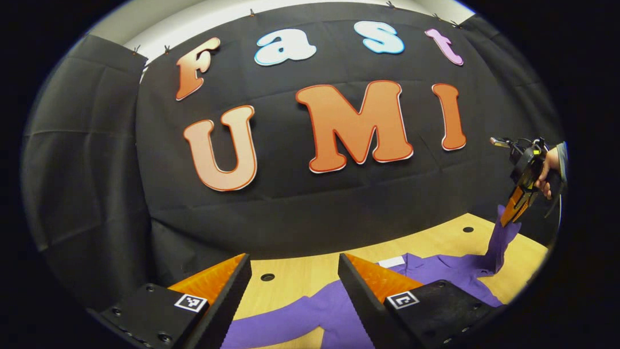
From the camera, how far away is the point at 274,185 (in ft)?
2.166

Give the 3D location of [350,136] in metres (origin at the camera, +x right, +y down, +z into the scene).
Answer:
(0.141, -0.147, 0.599)

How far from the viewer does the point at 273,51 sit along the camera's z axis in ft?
1.787

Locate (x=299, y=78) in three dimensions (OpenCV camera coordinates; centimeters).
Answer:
(-2.7, -38.9, 56.9)

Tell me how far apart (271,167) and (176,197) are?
496 mm

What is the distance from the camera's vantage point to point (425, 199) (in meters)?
0.662

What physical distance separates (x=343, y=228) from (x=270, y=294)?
407mm

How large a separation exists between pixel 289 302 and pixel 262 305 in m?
0.090

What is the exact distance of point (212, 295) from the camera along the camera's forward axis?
69mm

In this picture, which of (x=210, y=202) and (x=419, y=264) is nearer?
(x=419, y=264)

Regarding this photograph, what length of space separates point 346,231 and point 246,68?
0.844 meters

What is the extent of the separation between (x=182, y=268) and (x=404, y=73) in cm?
142.3

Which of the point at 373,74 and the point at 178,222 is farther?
the point at 178,222

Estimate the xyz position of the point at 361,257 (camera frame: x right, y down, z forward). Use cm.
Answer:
(22.1, 38.4, 66.2)

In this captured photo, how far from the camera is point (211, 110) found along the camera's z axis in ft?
1.967

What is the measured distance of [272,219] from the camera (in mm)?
696

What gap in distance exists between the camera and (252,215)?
691mm

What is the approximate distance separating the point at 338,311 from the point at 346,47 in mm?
1000

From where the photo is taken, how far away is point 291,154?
0.632 meters

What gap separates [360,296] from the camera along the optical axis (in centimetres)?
8.6
